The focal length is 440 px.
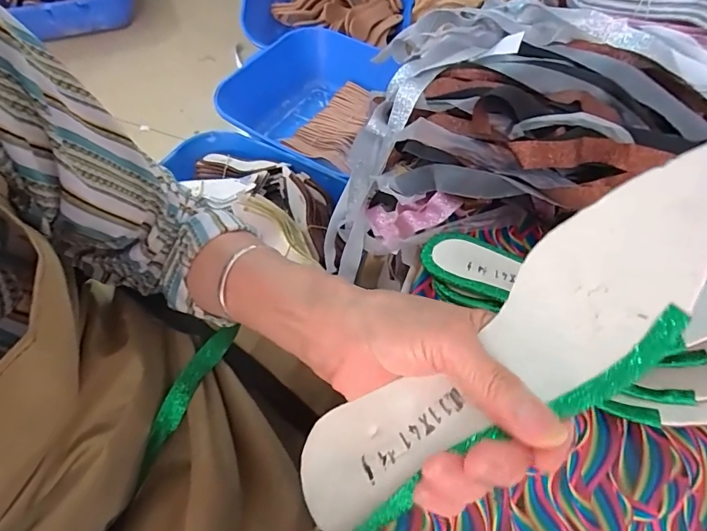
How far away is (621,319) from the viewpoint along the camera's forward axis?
0.660ft

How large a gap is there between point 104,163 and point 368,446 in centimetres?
22.9

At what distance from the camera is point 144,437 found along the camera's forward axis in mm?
376

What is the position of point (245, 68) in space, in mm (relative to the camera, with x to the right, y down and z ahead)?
(-379, -703, 1551)

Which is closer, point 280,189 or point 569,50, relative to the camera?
point 569,50

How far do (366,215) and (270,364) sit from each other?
204 millimetres

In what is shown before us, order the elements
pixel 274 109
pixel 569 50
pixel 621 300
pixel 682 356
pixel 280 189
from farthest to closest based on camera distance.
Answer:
pixel 274 109 > pixel 280 189 > pixel 569 50 > pixel 682 356 > pixel 621 300

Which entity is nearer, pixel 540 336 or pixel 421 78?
pixel 540 336

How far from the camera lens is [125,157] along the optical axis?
29.5cm

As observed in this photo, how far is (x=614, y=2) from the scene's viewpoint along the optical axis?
0.49 m

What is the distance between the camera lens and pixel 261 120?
152.0cm

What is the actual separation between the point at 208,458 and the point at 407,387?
0.25 metres

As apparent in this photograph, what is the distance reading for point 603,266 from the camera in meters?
0.21

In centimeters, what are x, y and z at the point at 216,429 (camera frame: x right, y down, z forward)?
(-12.2, 14.6, 41.5)

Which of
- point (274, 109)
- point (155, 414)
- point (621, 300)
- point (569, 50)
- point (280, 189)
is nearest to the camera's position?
point (621, 300)

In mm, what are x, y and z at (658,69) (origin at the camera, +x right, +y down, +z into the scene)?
(292, -187, 392)

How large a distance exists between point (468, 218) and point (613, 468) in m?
0.23

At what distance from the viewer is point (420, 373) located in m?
0.22

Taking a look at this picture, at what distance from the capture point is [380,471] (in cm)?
21.9

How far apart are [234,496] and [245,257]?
0.729 ft

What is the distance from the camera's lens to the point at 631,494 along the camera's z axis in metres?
0.30

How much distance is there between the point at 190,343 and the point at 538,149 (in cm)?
36.2

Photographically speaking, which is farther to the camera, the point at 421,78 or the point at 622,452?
the point at 421,78
